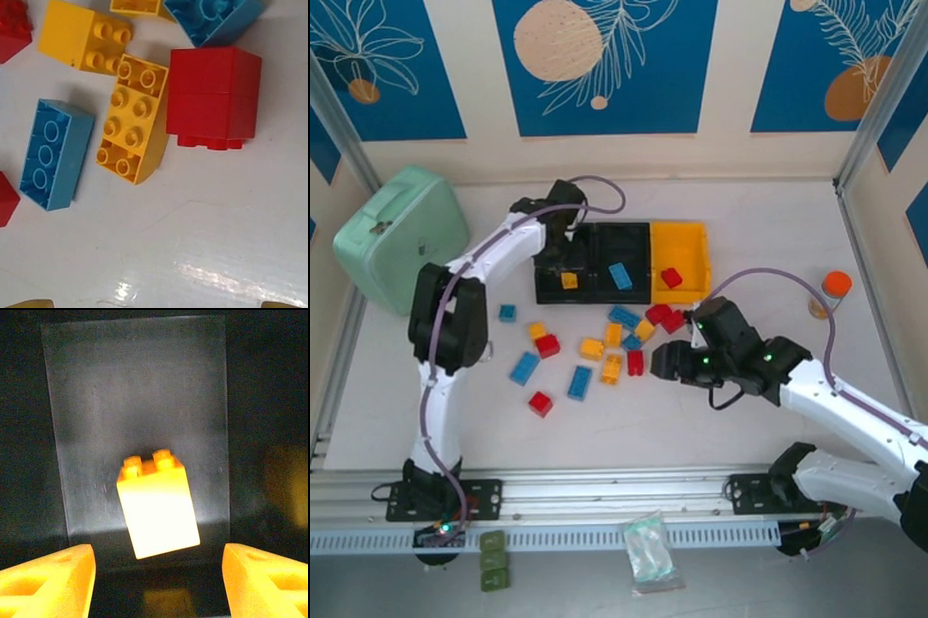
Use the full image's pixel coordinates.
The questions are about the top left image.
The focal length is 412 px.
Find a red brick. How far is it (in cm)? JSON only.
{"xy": [213, 96], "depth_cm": 17.5}
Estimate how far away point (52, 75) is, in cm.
27.9
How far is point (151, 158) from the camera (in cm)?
22.2
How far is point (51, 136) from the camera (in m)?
0.256
